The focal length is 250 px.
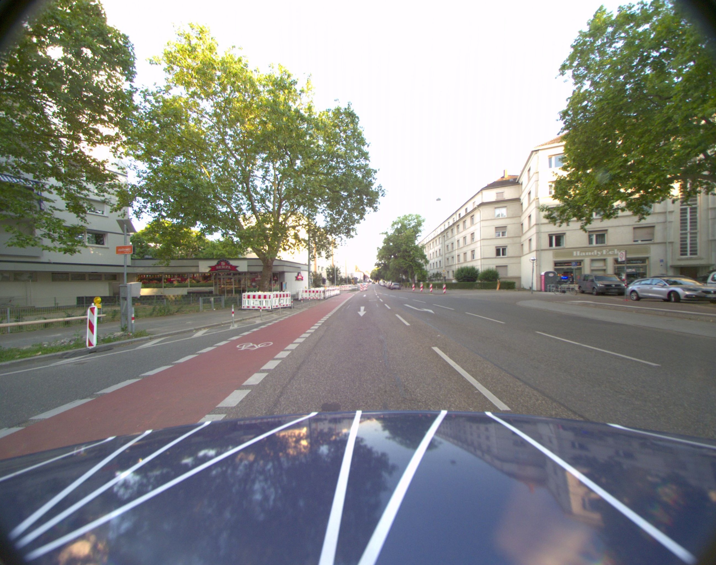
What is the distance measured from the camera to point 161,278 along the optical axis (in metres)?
25.2

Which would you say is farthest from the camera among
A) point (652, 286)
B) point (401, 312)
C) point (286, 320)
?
point (652, 286)

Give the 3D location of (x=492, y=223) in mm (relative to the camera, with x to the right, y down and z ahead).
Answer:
(20586, -9587, 38987)

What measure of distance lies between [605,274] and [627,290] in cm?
848

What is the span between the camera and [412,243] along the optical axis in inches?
2106

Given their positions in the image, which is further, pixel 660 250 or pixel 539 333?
pixel 660 250

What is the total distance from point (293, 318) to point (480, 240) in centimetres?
3679

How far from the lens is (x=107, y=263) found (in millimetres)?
22240

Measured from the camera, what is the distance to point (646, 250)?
83.7 feet

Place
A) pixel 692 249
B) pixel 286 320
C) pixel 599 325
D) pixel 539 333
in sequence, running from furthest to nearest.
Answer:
pixel 692 249 → pixel 286 320 → pixel 599 325 → pixel 539 333

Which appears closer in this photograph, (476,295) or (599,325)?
(599,325)

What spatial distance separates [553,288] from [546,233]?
7030mm

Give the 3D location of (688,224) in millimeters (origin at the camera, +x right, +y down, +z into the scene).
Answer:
(32193, -5989, 24574)

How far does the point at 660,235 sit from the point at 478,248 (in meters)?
19.4

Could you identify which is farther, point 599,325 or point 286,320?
point 286,320

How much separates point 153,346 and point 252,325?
3904 mm

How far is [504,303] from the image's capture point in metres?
17.0

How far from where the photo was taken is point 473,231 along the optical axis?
4330 centimetres

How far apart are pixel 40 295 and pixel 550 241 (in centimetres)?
5254

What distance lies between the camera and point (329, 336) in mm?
8104

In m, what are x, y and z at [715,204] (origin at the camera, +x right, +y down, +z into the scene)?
(33.37, -7.55, 23.56)

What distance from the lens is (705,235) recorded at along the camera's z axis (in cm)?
2395

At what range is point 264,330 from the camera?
9.70 metres
